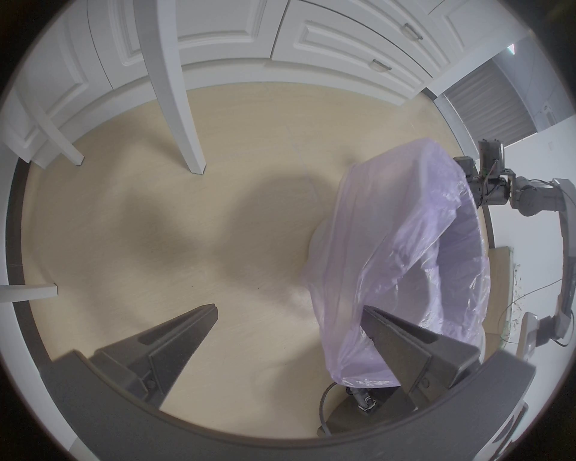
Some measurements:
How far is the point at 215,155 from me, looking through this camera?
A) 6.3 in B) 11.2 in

B

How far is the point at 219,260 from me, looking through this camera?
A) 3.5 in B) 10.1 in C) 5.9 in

B

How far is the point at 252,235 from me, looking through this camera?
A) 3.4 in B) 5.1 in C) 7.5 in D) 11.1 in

D

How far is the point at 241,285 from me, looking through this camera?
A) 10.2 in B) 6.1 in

A

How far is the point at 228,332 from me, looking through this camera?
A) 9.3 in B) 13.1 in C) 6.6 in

A

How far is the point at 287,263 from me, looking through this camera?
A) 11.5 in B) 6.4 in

A

